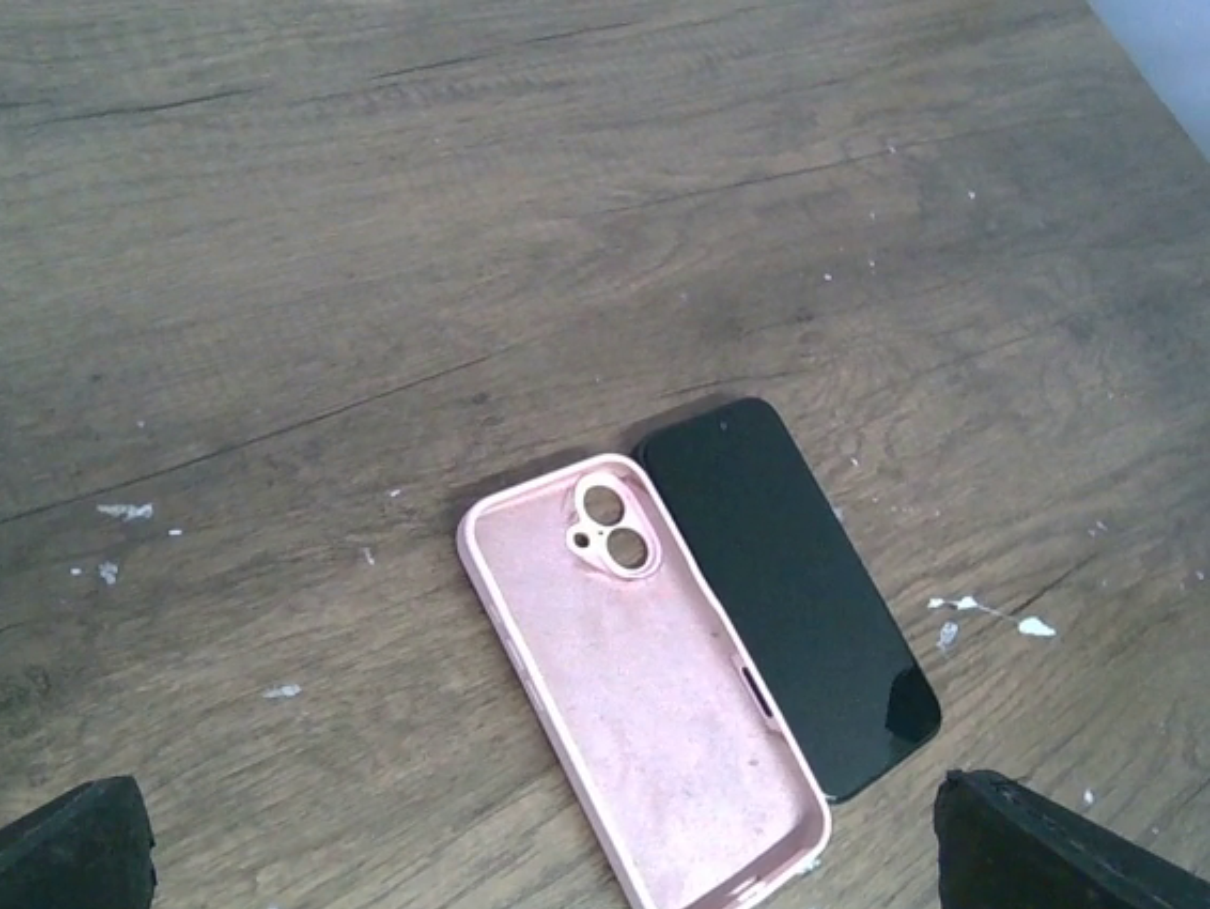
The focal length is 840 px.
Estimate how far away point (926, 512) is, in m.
0.361
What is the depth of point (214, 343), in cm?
27.6
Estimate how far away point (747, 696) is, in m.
0.291
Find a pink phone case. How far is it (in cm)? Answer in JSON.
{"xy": [680, 758], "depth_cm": 27.5}
